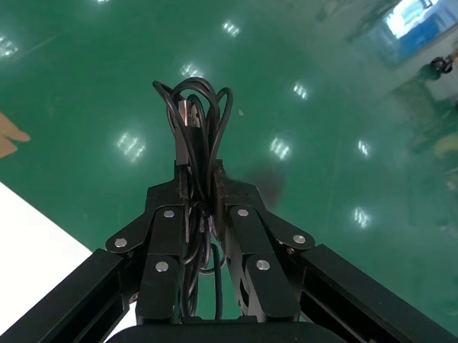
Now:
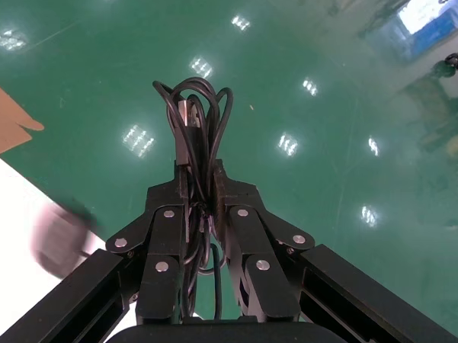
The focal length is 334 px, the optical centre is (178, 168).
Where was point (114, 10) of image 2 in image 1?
[105, 17]
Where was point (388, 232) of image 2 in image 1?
[378, 232]
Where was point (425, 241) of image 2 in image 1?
[415, 242]
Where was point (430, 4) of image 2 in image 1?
[415, 9]
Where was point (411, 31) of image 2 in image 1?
[397, 36]
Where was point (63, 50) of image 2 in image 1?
[52, 59]
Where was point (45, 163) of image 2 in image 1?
[34, 173]
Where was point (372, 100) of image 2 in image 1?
[360, 104]
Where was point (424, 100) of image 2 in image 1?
[412, 103]
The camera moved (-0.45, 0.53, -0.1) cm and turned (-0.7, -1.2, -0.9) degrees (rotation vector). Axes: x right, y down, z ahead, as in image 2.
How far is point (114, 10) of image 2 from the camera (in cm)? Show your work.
Match in image 1: (105, 17)
Lens distortion: small
With the camera's turn undone = (105, 17) rotated by (0.7, 1.2, 0.9) degrees = (114, 12)
Shift in y = 12 − 10 = 2 px, too small to triangulate
Depth ≈ 75.7 cm
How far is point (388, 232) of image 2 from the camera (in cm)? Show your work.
Match in image 1: (378, 232)
Lens distortion: small
With the camera's turn undone = (378, 232) rotated by (0.7, 1.2, 0.9) degrees = (386, 232)
Shift in x = 386 − 388 = -2 px, too small to triangulate
Depth ≈ 96.6 cm
